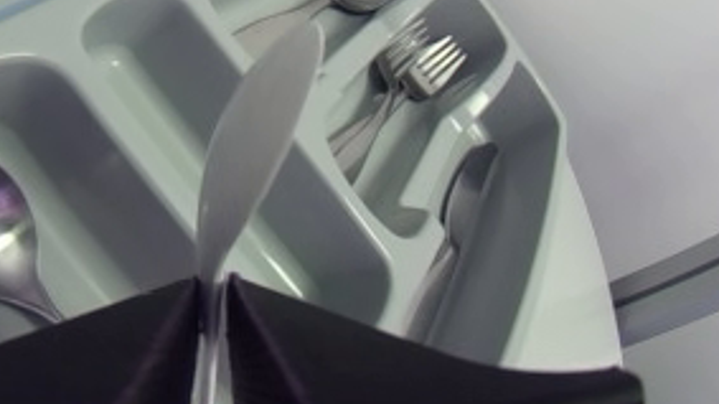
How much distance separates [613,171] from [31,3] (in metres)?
0.707

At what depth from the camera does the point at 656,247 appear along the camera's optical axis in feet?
2.492

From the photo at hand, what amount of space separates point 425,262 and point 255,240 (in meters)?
0.060

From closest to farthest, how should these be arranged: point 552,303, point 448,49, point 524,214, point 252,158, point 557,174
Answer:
point 252,158 → point 524,214 → point 557,174 → point 448,49 → point 552,303

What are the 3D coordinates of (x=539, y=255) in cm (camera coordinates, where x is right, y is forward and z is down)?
(8.8, 27.1, 2.7)

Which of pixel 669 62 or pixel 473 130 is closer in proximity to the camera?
pixel 473 130

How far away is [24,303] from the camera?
127 mm

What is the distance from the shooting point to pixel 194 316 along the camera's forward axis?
0.090m

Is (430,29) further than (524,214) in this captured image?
Yes

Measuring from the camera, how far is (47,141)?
0.451 feet

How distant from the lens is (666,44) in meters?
0.591

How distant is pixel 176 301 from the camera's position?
0.081 meters

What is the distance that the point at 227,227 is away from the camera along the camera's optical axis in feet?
0.314

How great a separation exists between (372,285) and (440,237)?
39 mm

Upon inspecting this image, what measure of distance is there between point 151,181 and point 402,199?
0.131m

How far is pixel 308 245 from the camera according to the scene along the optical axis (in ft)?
0.632

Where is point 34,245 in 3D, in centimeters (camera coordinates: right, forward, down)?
(-8.3, 13.2, 1.3)

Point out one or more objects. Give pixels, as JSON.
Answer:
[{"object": "knife", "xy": [255, 156]}]
